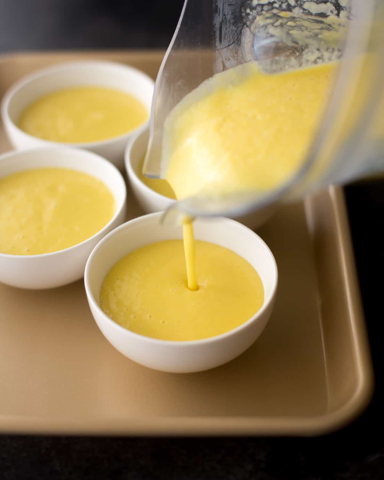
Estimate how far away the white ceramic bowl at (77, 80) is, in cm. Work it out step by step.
Endpoints: (0, 115), (148, 115)
True size ≈ 11.1 cm
Apparent size = 148 - 0 = 148 px
Focal length ≈ 1060 px
Depth = focal length · true size / apparent size = 1060 · 11.1 / 148 = 79.5 cm
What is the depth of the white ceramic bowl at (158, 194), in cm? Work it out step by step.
Endpoints: (128, 143), (260, 226)
True size ≈ 10.0 cm
Apparent size = √((260 - 128)² + (226 - 143)²) = 156 px
Depth = focal length · true size / apparent size = 1060 · 10.0 / 156 = 67.9 cm
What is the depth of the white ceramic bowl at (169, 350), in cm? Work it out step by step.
Endpoints: (83, 283), (278, 283)
True size ≈ 10.9 cm
Apparent size = 278 - 83 = 195 px
Depth = focal length · true size / apparent size = 1060 · 10.9 / 195 = 59.3 cm
